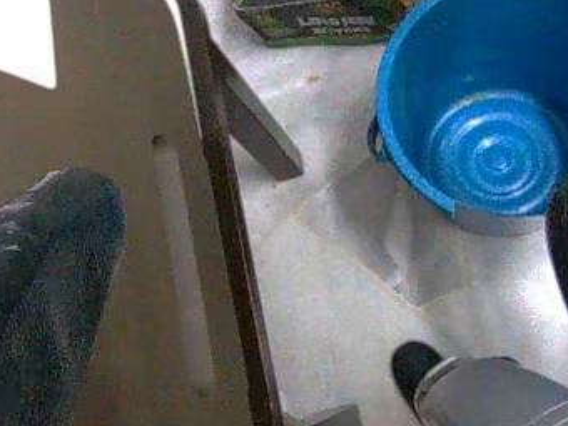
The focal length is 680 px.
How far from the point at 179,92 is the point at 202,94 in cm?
10.6

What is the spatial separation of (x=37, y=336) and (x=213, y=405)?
0.272 m

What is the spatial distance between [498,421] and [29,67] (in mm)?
273

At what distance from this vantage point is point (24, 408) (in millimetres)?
70

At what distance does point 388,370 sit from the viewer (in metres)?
0.821

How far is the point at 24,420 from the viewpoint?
71 mm

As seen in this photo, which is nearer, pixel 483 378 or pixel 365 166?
pixel 483 378

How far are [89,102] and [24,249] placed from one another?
9.84 inches

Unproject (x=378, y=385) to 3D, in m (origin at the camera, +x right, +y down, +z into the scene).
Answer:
(0.112, 0.204, 0.821)

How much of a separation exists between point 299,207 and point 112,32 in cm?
55.8

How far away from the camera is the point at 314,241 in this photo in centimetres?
87.2

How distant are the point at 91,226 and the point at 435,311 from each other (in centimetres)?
76.8

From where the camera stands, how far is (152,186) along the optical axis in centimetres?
33.9

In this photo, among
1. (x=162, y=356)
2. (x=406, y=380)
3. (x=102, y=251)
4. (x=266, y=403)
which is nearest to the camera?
(x=102, y=251)

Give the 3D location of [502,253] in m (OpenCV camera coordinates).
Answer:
(0.261, 0.048, 0.816)

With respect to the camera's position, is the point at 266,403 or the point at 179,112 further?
the point at 266,403

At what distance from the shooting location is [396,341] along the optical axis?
32.49 inches

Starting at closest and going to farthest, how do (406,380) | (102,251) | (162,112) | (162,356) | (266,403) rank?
(102,251)
(162,356)
(162,112)
(266,403)
(406,380)

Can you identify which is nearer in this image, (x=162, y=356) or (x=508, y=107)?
(x=162, y=356)

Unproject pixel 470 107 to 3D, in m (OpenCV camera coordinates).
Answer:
(0.235, -0.132, 0.848)

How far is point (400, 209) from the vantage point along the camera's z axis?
0.855 meters

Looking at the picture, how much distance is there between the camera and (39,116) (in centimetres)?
27.8

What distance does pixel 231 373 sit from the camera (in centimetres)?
35.2
